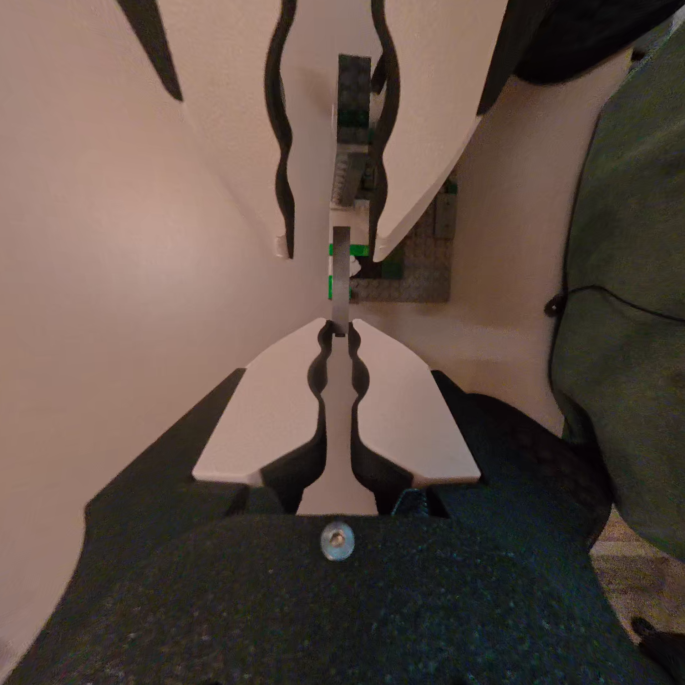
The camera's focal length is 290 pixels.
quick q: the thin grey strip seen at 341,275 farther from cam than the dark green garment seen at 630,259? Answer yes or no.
no
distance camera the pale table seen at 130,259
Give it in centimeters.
20.6 centimeters
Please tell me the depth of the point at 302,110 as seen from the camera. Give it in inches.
8.2 inches
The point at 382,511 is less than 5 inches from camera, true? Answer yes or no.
no
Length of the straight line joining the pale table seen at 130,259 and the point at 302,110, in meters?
0.165 meters
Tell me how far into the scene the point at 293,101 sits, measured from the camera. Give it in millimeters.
207 millimeters
